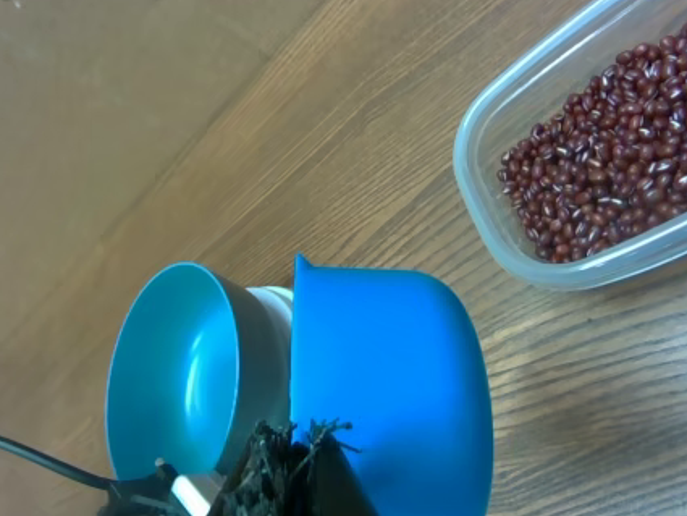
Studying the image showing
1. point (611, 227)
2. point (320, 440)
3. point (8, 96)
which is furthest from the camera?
point (8, 96)

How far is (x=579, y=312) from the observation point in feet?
0.946

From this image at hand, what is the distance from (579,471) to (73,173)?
0.613 meters

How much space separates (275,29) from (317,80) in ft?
0.302

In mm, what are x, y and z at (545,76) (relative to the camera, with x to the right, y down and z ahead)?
(100, -90, 270)

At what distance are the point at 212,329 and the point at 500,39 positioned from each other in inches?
11.91

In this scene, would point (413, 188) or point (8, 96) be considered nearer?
point (413, 188)

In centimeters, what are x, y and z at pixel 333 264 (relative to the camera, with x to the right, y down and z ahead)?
(-0.8, 0.5, 41.6)

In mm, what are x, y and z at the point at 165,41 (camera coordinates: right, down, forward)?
(-178, -217, 514)

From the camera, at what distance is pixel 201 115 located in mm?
600

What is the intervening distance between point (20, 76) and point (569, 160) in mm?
517

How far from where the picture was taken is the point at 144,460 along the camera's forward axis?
0.378 m

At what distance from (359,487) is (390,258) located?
314mm

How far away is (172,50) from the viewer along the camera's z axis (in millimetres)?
524

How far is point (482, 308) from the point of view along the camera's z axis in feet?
1.065

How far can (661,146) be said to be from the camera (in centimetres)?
23.8

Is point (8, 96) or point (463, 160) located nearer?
point (463, 160)

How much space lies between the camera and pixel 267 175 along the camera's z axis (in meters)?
0.504

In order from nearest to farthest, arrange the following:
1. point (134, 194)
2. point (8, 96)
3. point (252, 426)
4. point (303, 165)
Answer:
point (252, 426), point (303, 165), point (8, 96), point (134, 194)

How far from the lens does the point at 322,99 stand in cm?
47.8

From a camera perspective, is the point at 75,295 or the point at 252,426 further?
the point at 75,295

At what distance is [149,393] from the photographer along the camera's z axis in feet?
1.359

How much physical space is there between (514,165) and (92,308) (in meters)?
0.602
